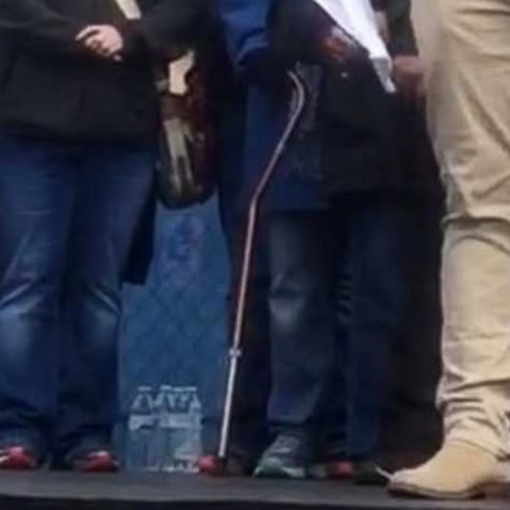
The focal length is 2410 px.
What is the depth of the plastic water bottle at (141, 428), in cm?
807.8
